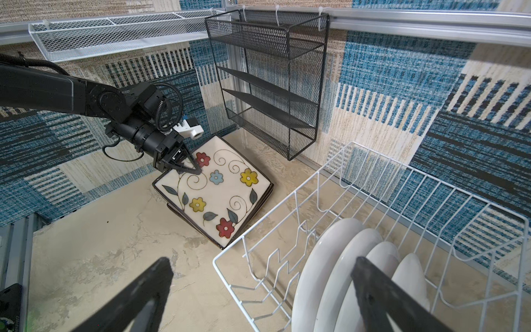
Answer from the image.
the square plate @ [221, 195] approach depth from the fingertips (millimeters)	331
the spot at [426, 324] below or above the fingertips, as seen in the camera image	below
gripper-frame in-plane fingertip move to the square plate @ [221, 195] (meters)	left: 0.109 / down: 0.192
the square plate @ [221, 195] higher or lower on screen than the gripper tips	higher
